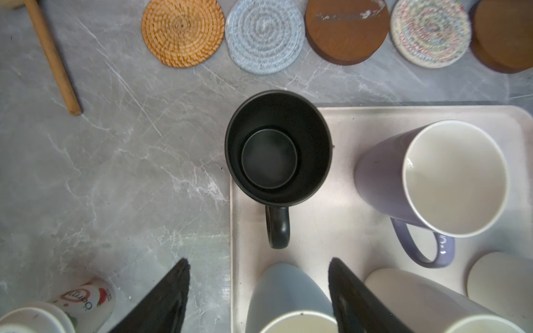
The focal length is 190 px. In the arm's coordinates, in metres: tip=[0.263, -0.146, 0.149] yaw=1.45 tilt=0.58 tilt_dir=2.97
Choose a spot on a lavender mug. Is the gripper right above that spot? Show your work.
Lavender mug: at (432, 177)
Spot straight below the gripper: (254, 221)
Offset right in the image ≈ 0.195 m
Offset up in the image ≈ 0.049 m
Image right, in the arm's axes = (cos(yaw), sin(yaw)) = (cos(1.45), sin(1.45)) = (0.121, 0.993)
Image up, in the arm's axes = (-sin(yaw), cos(yaw)) = (-0.993, 0.121)
Move = offset right · image right + offset up · image up = 0.195 · (0.121, 0.993) + 0.049 · (-0.993, 0.121) = (-0.025, 0.200) m
New position = tip + move = (0.263, -0.146) + (-0.025, 0.200) = (0.238, 0.054) m
Distance to move = √((-0.025)² + 0.200²) = 0.202 m
Lined up (within 0.02 m)? 0.202 ≥ 0.02, so no
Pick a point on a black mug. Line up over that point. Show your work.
Black mug: at (278, 147)
Spot straight below the gripper: (254, 221)
Offset right in the image ≈ 0.029 m
Offset up in the image ≈ 0.084 m
Image right, in the arm's axes = (cos(yaw), sin(yaw)) = (cos(1.45), sin(1.45)) = (0.121, 0.993)
Image up, in the arm's axes = (-sin(yaw), cos(yaw)) = (-0.993, 0.121)
Move = offset right · image right + offset up · image up = 0.029 · (0.121, 0.993) + 0.084 · (-0.993, 0.121) = (-0.080, 0.039) m
New position = tip + move = (0.263, -0.146) + (-0.080, 0.039) = (0.183, -0.107) m
Distance to move = √((-0.080)² + 0.039²) = 0.089 m
Lined up before moving (within 0.02 m)? 0.089 ≥ 0.02, so no
